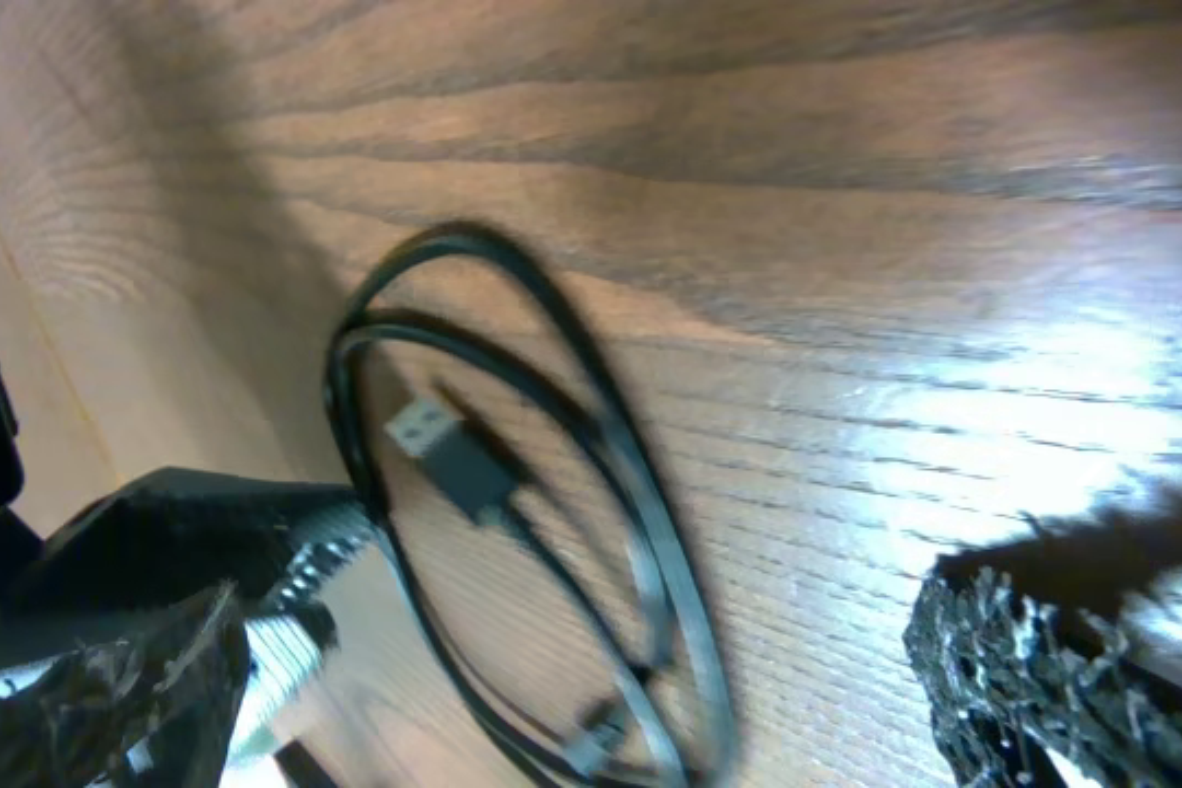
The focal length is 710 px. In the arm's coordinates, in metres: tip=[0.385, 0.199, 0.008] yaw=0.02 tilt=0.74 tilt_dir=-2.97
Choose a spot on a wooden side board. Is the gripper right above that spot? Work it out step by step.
Wooden side board: pixel (902, 215)
Where the gripper would land: (698, 545)
Error right in the image ≈ 0.020 m
Error up in the image ≈ 0.058 m
Image right, in the arm's axes = (cos(yaw), sin(yaw)) = (cos(0.02), sin(0.02)) = (1.000, 0.020)
Image up, in the arm's axes = (-sin(yaw), cos(yaw)) = (-0.020, 1.000)
Move = error right × image right + error up × image up = 0.020 × (1.000, 0.020) + 0.058 × (-0.020, 1.000) = (0.019, 0.058) m
Target = tip + move = (0.385, 0.199) + (0.019, 0.058) = (0.404, 0.257) m
Distance to move = √(0.019² + 0.058²) = 0.061 m
Lined up (within 0.02 m)? 0.061 ≥ 0.02, so no
